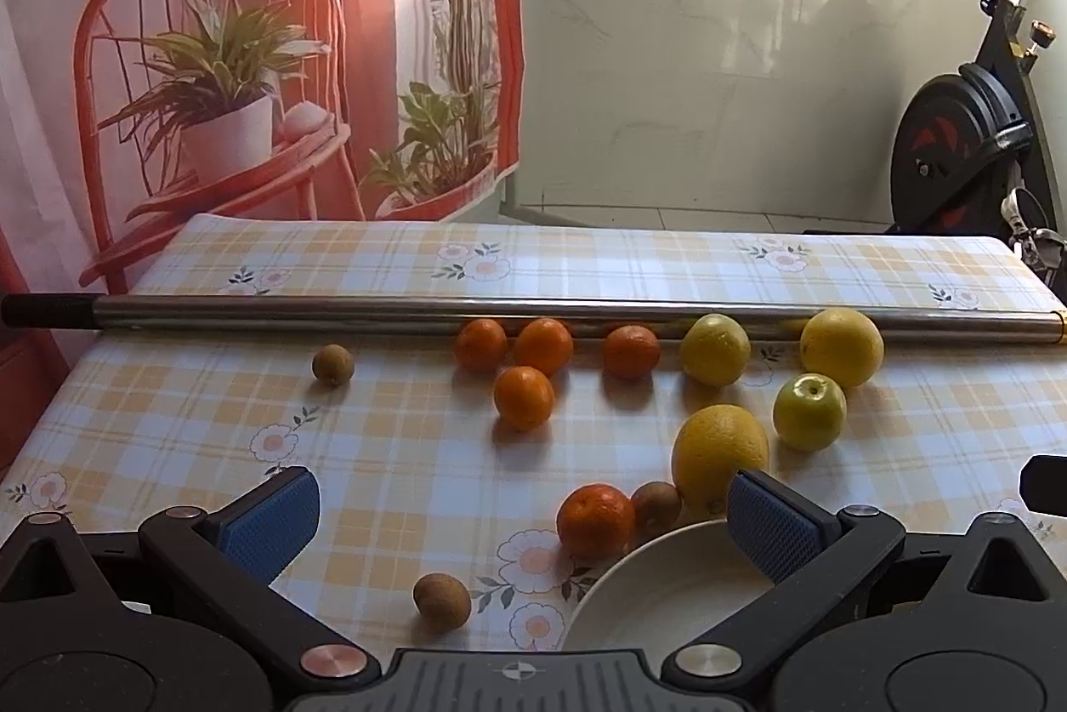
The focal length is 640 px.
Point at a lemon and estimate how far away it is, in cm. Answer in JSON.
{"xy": [713, 352], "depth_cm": 39.1}
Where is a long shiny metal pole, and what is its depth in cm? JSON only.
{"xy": [24, 310], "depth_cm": 44.4}
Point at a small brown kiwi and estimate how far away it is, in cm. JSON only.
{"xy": [439, 598], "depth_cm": 27.0}
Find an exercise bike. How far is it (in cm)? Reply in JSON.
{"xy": [968, 156], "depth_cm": 101.0}
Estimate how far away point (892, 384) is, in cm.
40.6
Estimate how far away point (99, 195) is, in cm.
57.5
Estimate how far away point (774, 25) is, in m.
1.291
